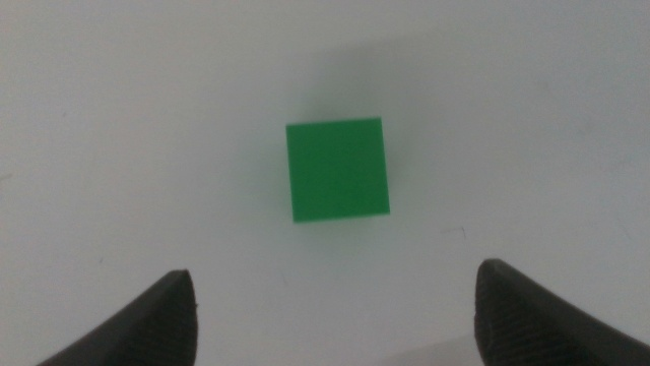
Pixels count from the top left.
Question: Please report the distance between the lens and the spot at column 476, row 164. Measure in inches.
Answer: 11.3 in.

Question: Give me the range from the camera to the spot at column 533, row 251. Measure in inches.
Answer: 11.2 in.

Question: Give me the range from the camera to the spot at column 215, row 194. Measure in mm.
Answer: 276 mm.

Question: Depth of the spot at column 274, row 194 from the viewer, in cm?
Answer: 27.8 cm.

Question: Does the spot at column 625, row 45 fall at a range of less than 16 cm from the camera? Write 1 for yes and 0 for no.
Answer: 0

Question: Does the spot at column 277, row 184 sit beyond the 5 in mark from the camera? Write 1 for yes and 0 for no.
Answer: 1

